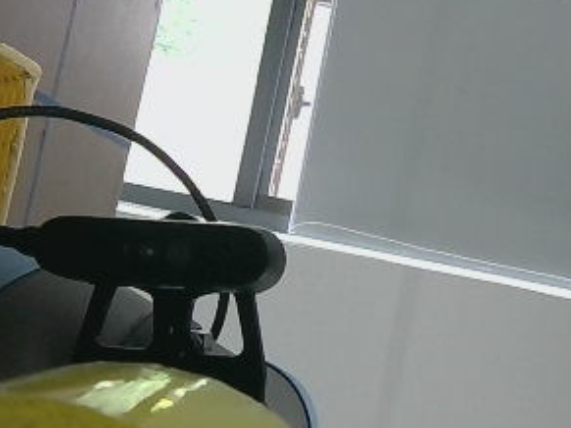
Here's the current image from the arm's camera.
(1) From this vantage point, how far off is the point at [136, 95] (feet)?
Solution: 4.4 feet
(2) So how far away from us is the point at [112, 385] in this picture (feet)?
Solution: 0.5 feet
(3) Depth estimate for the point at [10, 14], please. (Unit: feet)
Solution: 2.8 feet
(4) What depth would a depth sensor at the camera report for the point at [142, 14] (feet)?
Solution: 4.3 feet
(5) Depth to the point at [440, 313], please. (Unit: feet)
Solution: 8.0 feet
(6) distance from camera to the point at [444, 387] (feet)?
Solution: 8.0 feet
